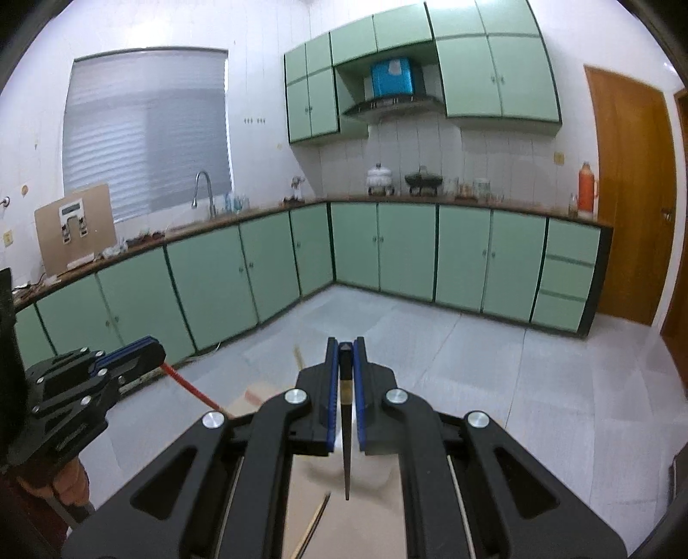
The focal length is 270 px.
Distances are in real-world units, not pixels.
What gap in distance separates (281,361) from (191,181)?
1.470m

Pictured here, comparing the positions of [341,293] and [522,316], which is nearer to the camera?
[522,316]

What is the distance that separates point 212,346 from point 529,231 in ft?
6.871

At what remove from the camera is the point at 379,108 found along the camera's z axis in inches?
63.98

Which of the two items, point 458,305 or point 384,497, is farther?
point 458,305

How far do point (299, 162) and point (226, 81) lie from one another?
1127 millimetres

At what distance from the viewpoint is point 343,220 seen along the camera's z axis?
82.53 inches

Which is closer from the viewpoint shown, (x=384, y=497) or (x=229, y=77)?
(x=384, y=497)

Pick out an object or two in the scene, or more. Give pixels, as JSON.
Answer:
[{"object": "black chopstick", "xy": [346, 447]}]

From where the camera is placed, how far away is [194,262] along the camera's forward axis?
4.336ft

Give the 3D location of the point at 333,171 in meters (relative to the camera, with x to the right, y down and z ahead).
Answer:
(-0.127, -1.158, 2.612)

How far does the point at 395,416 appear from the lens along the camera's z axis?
2.92 inches

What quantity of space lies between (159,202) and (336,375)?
201.7 cm

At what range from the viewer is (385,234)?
1904 millimetres

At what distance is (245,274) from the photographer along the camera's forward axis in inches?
62.74

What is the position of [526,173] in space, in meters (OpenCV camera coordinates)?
(1.358, -0.812, 1.523)

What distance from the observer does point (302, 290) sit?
2064 mm

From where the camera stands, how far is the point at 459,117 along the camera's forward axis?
1.343 meters
